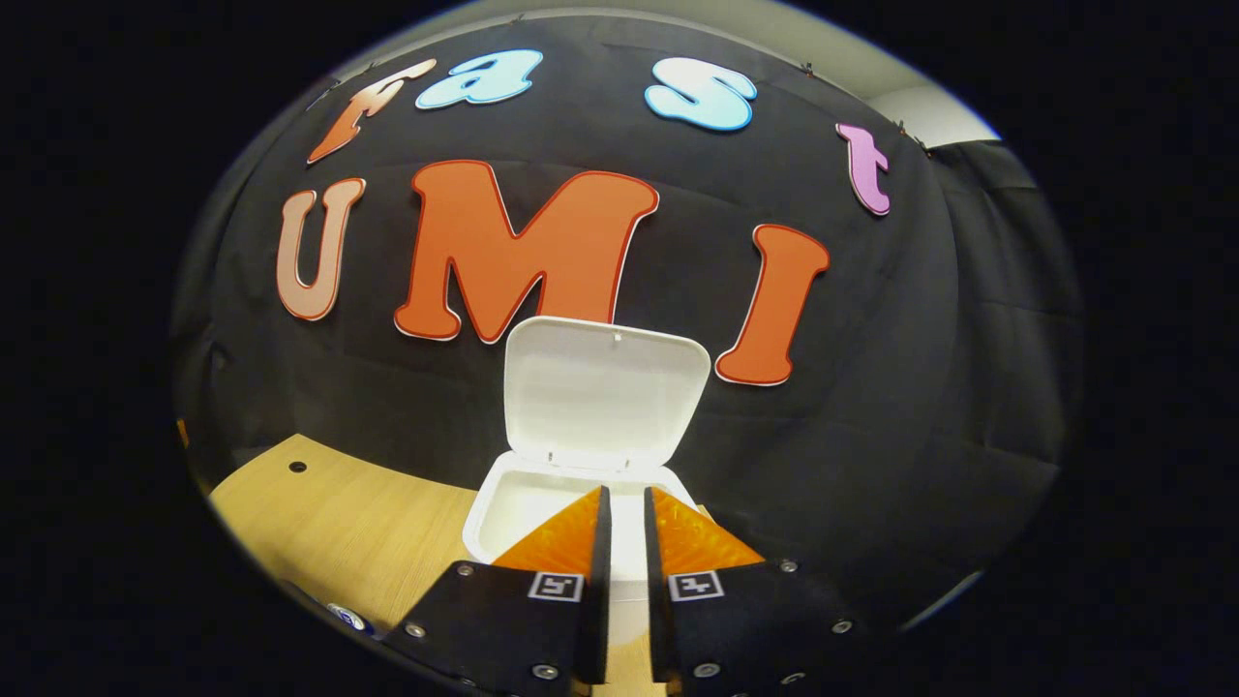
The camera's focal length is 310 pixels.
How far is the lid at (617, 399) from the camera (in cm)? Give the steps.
Physical size ≈ 20.9 cm
Opposite edges: (504, 385), (694, 409)
Size in the image = sqrt((694 - 504)^2 + (409 - 385)^2) = 192 px
Distance = focal length * physical size / size in the image = 310 * 20.9 / 192 = 33.7 cm
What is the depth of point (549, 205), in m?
0.368
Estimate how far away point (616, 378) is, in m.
0.316
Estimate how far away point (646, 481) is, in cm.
33.6
